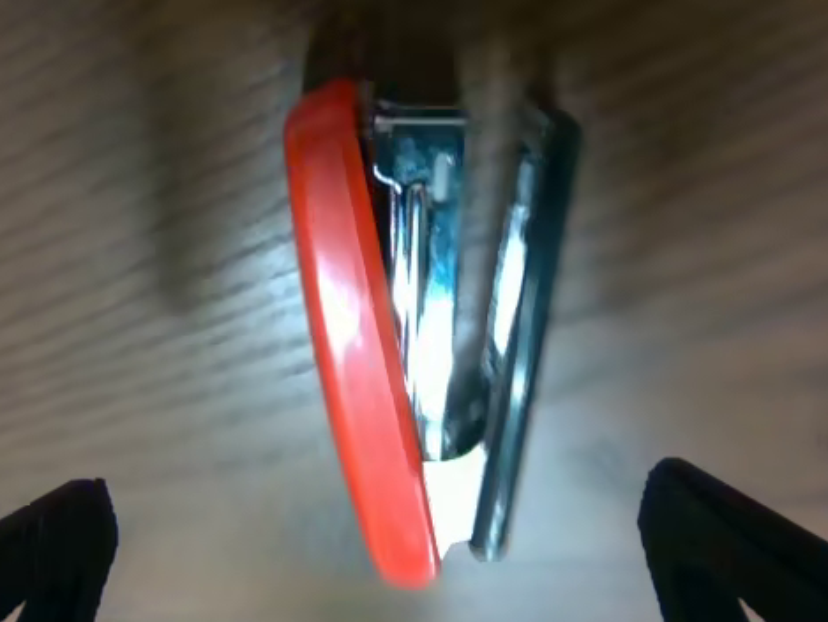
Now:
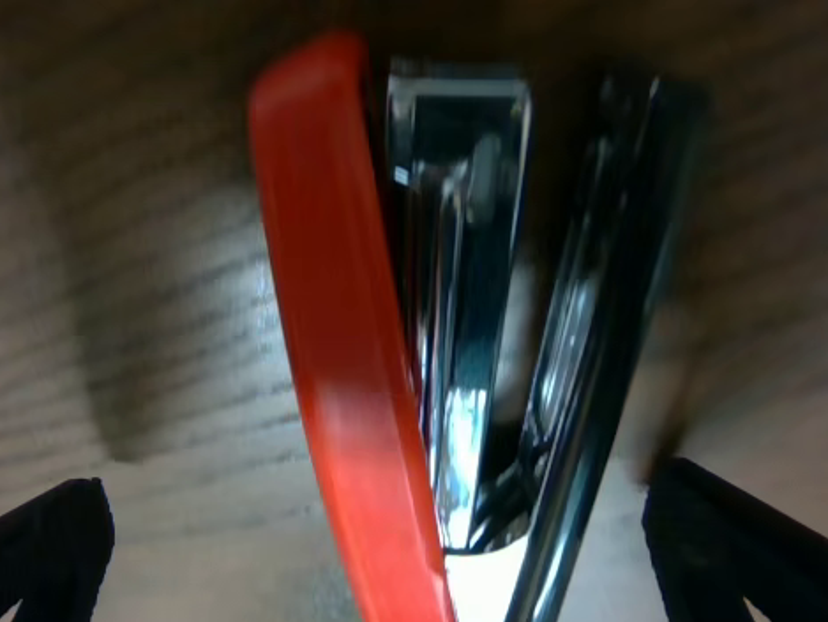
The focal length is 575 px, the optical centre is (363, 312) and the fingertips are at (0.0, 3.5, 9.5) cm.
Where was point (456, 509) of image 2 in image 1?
[430, 425]
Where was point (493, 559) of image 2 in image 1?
[459, 462]
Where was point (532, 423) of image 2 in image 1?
[487, 362]
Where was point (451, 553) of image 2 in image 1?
[427, 461]
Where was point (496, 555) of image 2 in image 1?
[462, 459]
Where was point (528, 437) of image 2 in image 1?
[485, 374]
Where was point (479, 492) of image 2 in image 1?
[448, 409]
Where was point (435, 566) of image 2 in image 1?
[415, 474]
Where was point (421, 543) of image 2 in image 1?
[405, 458]
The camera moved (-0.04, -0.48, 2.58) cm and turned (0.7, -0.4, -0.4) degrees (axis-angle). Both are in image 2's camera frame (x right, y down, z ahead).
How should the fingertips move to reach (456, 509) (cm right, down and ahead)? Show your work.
Same point in image 1: (430, 425)
Lens distortion: small
Without the rotation = (430, 425) rotated by (-0.7, 0.4, 0.4) degrees = (433, 433)
Parallax in y = 433 - 509 = -76 px
Pixels from centre = 433 - 312 = 121 px
Depth = (focal length × move down - pixels from centre × move ahead) / parallax = (575 × (-0.48) - 121 × 2.58) / (-76) = (-276 - 312.18) / (-76) = -588.18 / (-76) = 7.7 cm
Right of the camera = (x - centre x) × depth / focal length = (456 - 363) × 7.7 / 575 = 1.2 cm
Down from the camera = (y - centre y) × depth / focal length = (509 - 312) × 7.7 / 575 = 2.6 cm
Offset = (right, down, depth) - fingertips = (1.2, 2.6, 7.7) - (0.0, 3.5, 9.5) = (1.2, -0.9, -1.8) cm
If I closed now, would that point be between the fingertips? maybe
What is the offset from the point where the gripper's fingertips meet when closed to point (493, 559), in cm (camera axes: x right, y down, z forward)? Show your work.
Same point in image 1: (459, 462)
Lens distortion: small
Without the rotation = (459, 462) rotated by (-0.7, 0.4, 0.4) degrees = (462, 470)
Parallax in y = 470 - 559 = -89 px
Pixels from centre = 470 - 312 = 158 px
Depth = (focal length × move down - pixels from centre × move ahead) / parallax = (575 × (-0.48) - 158 × 2.58) / (-89) = (-276 - 407.64) / (-89) = -683.64 / (-89) = 7.7 cm
Right of the camera = (x - centre x) × depth / focal length = (493 - 363) × 7.7 / 575 = 1.7 cm
Down from the camera = (y - centre y) × depth / focal length = (559 - 312) × 7.7 / 575 = 3.3 cm
Offset = (right, down, depth) - fingertips = (1.7, 3.3, 7.7) - (0.0, 3.5, 9.5) = (1.7, -0.2, -1.8) cm
If I closed now, would that point be between the fingertips? yes
